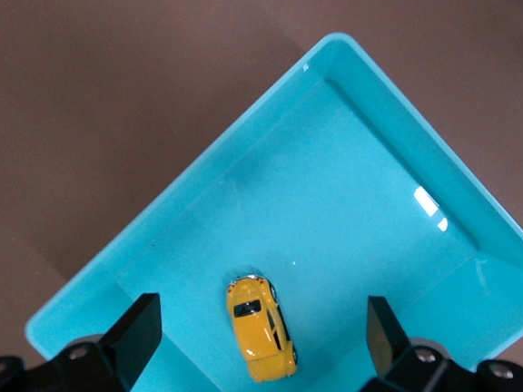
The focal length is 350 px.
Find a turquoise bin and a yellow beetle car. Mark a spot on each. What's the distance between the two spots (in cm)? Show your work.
Turquoise bin: pixel (330, 192), depth ≈ 33.6 cm
Yellow beetle car: pixel (266, 347), depth ≈ 32.4 cm
Gap in the image plane ≈ 15.5 cm
Depth gap = 33.6 − 32.4 = 1.2 cm
Total distance = √(gap in the image plane² + depth gap²) = √(15.5² + 1.2²) = 15.5 cm
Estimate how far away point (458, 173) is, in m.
0.24
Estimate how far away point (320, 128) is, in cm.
32.9
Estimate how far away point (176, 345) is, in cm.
36.5
